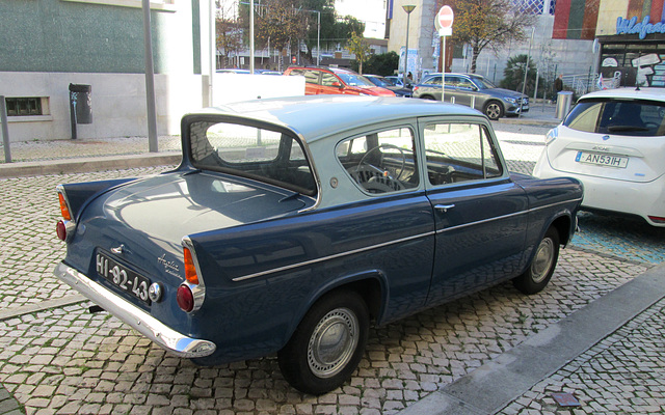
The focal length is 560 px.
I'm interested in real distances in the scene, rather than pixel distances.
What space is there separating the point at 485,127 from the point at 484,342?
1673 mm

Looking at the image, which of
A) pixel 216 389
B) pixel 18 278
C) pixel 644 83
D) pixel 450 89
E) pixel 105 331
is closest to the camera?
pixel 216 389

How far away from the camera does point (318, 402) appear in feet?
10.8

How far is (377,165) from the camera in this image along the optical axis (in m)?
3.54

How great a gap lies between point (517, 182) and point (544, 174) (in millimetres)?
2900

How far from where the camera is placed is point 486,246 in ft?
13.7

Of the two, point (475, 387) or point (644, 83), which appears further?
point (644, 83)

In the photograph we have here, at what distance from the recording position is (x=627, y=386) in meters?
3.65

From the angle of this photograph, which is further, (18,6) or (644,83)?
(644,83)

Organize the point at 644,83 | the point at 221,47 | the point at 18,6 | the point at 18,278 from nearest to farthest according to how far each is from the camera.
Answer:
the point at 18,278
the point at 18,6
the point at 644,83
the point at 221,47

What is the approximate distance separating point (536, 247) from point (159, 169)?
22.1 ft

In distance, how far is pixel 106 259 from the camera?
3.26 m

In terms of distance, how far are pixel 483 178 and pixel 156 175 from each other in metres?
2.47

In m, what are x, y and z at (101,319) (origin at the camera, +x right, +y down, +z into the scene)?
(-1.74, 0.84, 4.21)

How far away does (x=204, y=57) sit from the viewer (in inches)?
538

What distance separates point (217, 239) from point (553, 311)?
3362mm

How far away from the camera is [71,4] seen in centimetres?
1142

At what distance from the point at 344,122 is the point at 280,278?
3.60 ft

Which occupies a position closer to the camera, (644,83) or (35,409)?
(35,409)

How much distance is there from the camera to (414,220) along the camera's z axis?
3.55 m

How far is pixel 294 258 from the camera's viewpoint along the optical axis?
9.52ft

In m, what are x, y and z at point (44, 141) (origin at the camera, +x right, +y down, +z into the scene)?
(-5.87, -1.34, 11.38)

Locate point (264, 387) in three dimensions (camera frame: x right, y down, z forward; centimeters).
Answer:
(-42, 110, 341)
